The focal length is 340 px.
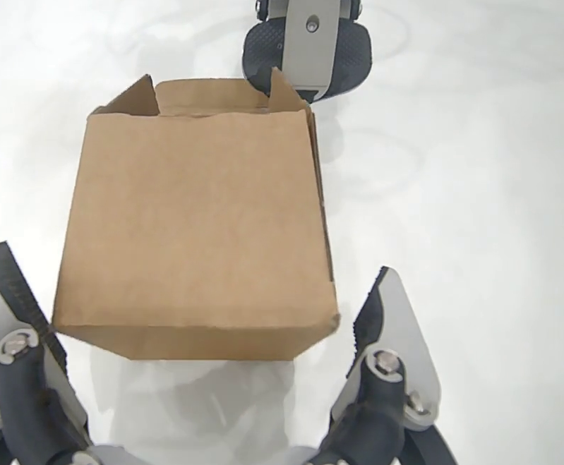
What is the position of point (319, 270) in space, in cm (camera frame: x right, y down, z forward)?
(1.1, 1.1, 10.1)

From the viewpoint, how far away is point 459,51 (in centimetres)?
28.8

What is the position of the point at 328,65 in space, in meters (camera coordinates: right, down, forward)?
(0.019, -0.069, 0.150)

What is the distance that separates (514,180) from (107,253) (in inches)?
9.52

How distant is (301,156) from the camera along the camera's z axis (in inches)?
4.73

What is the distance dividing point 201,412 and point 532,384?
0.521 ft

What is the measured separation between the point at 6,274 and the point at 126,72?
21.0 centimetres

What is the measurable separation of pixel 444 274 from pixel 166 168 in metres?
0.159

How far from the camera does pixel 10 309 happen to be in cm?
7.0

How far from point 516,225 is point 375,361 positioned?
174 mm

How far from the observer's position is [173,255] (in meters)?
0.094

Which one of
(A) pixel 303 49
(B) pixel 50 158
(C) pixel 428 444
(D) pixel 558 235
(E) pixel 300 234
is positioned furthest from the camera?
(D) pixel 558 235

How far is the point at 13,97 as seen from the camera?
0.708 ft

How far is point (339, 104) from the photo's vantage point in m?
0.247

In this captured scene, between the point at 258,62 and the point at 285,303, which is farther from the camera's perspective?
the point at 258,62

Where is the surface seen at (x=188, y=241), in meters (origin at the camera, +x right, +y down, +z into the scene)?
(-0.027, 0.003, 0.096)

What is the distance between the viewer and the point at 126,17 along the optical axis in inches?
10.47

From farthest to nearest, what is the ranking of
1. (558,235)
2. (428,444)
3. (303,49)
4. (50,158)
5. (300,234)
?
(558,235) > (50,158) > (303,49) > (300,234) > (428,444)

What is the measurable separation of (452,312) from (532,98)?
0.184 m

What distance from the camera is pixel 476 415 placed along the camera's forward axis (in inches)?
6.54

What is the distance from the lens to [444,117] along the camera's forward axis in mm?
253

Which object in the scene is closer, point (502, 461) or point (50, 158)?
point (502, 461)

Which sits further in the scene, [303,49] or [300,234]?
[303,49]
